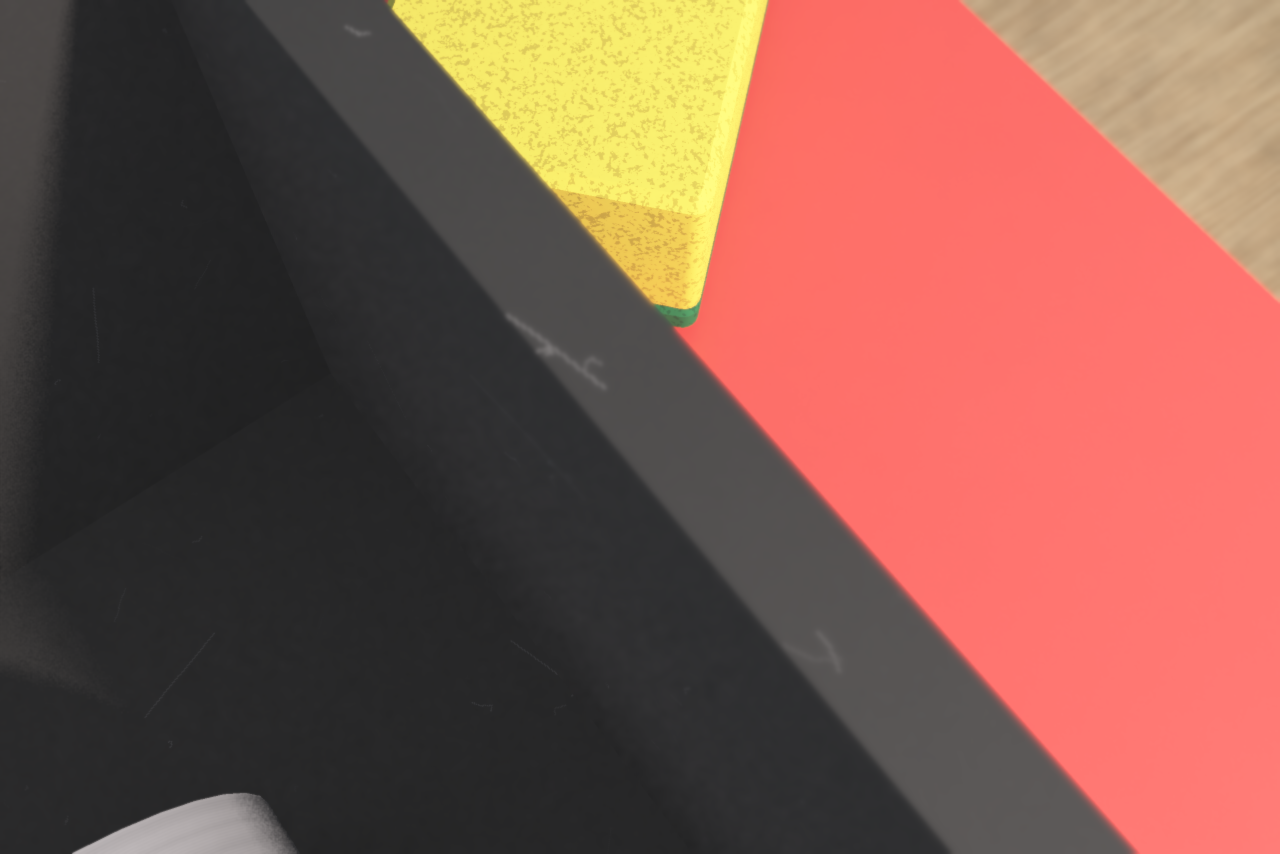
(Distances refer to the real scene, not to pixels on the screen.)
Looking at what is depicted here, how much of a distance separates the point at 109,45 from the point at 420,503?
0.315 ft

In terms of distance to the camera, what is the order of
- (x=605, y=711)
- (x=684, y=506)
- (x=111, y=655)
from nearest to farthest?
1. (x=684, y=506)
2. (x=605, y=711)
3. (x=111, y=655)

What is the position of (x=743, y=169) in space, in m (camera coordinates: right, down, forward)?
(0.020, -0.051, 0.254)

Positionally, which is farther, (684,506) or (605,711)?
(605,711)

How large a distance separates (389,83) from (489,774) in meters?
0.123

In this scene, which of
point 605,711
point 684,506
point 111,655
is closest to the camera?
point 684,506

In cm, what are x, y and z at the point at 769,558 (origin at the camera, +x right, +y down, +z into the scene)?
(0.9, 1.0, 9.4)

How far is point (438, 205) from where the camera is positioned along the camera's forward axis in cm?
10.6

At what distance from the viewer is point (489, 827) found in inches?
7.80

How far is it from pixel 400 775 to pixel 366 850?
0.012 metres

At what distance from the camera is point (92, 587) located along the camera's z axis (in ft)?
0.697

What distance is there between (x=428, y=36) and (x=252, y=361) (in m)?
0.061

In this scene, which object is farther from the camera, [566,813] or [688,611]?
[566,813]

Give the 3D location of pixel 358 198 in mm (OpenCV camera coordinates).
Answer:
(-27, -22, 123)

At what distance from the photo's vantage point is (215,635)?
21.0 centimetres

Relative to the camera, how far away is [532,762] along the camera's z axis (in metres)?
0.202

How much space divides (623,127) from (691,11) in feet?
0.089

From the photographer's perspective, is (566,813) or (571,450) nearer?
(571,450)

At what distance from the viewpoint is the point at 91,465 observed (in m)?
0.204

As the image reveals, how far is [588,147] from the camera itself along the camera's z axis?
0.207m

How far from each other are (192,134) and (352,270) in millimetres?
34

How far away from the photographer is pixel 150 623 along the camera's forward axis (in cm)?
21.0

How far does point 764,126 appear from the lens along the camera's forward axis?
0.258m
